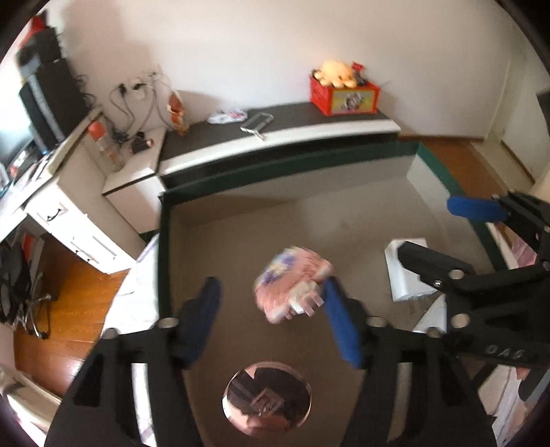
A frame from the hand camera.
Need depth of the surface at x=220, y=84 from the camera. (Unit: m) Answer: about 0.836 meters
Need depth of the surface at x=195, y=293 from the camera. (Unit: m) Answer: about 0.164 meters
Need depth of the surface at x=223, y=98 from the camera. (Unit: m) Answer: about 0.902 meters
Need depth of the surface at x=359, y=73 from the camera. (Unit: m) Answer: about 0.860 meters
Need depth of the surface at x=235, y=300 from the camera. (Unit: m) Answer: about 0.162 meters
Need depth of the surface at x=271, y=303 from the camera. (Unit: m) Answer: about 0.118 meters
